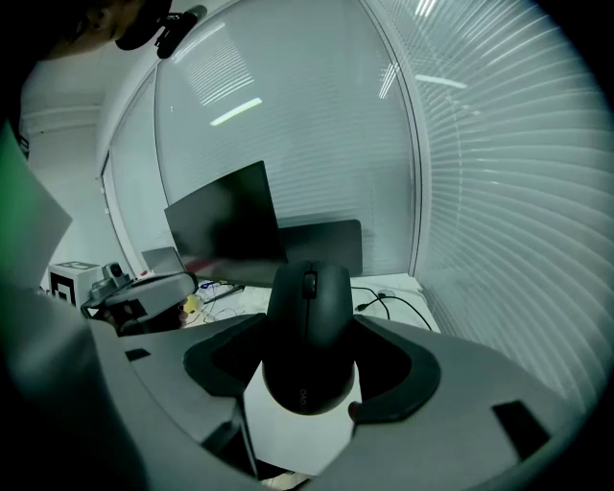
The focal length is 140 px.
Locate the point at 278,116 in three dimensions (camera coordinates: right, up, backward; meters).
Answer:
(-0.112, 0.465, -0.417)

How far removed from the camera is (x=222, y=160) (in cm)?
52.1

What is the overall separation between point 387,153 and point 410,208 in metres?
0.21

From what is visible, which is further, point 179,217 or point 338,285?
point 179,217

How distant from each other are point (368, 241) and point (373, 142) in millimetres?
352

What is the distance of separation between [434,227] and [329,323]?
51.1cm

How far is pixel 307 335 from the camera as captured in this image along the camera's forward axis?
0.281 ft

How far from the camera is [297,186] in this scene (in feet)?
1.67

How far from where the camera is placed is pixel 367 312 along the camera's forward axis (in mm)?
400

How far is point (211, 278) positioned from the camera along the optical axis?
21.71 inches

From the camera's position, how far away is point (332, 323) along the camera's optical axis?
91mm

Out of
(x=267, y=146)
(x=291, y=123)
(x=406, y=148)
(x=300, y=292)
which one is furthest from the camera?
(x=267, y=146)

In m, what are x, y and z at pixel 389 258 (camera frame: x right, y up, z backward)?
(0.319, -0.056, -0.536)

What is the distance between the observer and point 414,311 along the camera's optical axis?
350 millimetres

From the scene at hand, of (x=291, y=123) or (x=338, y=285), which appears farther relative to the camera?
(x=291, y=123)

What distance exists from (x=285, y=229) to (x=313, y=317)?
1.532 ft

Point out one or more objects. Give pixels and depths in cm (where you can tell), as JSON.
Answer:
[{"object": "desk", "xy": [287, 440]}, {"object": "mouse", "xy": [310, 330], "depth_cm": 8.7}]

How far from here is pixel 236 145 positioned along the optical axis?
48.5 cm
